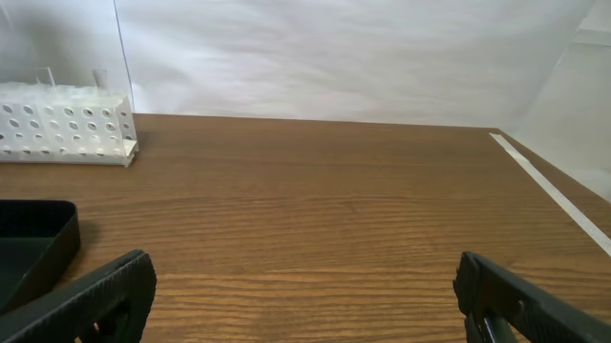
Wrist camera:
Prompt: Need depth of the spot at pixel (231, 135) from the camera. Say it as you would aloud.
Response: fifty-five centimetres

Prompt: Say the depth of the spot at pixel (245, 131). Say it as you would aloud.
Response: fifty-seven centimetres

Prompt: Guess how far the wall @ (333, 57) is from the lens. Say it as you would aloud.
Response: fifty-eight centimetres

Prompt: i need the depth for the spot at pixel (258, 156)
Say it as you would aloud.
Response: fifty centimetres

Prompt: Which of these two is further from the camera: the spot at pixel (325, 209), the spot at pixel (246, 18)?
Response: the spot at pixel (246, 18)

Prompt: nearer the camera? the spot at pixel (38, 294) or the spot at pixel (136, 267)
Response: the spot at pixel (136, 267)

